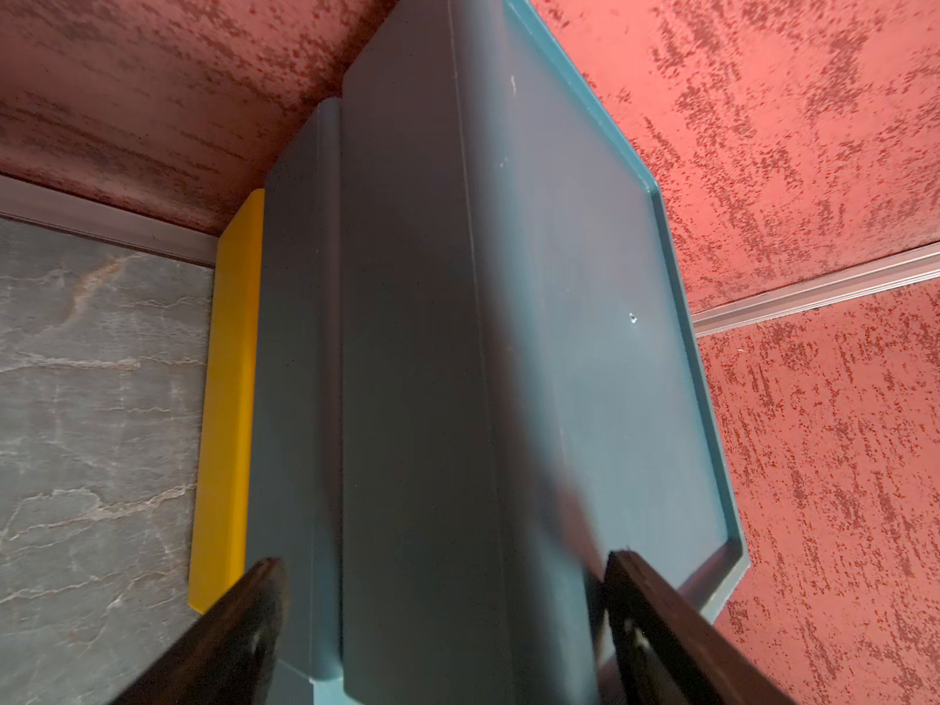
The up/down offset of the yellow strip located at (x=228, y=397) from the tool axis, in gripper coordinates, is 0.024 metres down.
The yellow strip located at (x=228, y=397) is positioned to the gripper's left.
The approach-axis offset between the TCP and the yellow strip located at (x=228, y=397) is 0.109 metres.
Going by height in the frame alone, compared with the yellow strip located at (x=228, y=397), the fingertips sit lower.
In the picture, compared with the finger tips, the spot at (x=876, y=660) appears lower.
